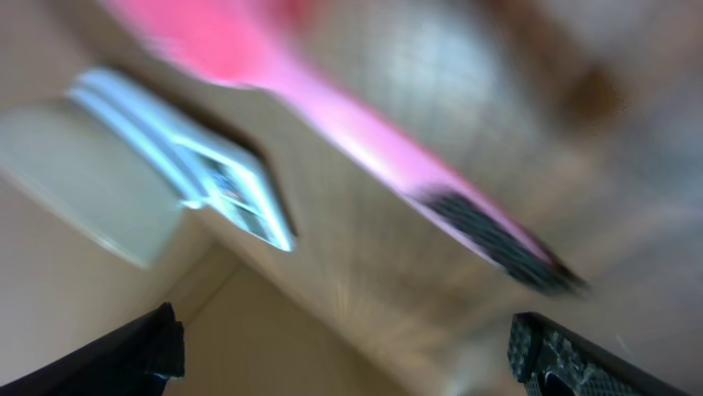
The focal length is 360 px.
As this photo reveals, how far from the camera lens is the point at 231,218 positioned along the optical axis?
0.358 m

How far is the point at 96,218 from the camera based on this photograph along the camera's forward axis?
242mm

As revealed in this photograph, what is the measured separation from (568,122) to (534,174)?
0.071 feet

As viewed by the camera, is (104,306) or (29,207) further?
(104,306)

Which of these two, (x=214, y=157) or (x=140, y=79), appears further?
(x=140, y=79)

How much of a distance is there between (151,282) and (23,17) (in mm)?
752

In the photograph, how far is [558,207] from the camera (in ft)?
0.351

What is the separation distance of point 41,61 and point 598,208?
2.168ft

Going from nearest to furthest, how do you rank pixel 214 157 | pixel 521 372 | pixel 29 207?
pixel 521 372 → pixel 214 157 → pixel 29 207

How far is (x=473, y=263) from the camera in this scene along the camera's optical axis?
0.555 feet

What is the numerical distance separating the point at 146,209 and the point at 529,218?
0.264m

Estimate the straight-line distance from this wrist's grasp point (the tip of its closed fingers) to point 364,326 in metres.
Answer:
0.490

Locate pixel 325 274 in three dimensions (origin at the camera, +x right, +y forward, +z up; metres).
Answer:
(-0.026, 0.415, -0.090)

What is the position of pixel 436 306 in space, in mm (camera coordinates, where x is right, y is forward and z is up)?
(63, 254, -78)

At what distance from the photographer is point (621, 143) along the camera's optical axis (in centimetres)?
8.0

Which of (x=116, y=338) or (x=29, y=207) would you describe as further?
(x=29, y=207)

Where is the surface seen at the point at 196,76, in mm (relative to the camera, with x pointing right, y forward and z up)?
(-85, 198, 68)

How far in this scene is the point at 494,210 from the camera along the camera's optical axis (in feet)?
0.418

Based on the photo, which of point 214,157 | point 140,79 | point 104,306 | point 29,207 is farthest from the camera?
point 104,306

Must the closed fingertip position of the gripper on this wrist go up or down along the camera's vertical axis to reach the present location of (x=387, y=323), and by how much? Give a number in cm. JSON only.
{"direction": "down", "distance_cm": 11.5}

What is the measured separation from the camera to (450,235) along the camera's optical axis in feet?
0.534

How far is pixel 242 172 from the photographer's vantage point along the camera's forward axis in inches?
9.12

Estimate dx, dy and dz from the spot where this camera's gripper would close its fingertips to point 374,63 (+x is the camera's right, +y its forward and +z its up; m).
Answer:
(0.008, 0.013, 0.076)

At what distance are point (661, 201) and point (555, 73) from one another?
4.2 centimetres

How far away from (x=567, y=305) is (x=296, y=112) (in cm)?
14.2

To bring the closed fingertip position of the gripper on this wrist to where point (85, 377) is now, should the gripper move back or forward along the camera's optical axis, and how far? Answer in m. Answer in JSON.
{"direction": "back", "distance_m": 0.032}

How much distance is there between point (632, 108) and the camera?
0.073 metres
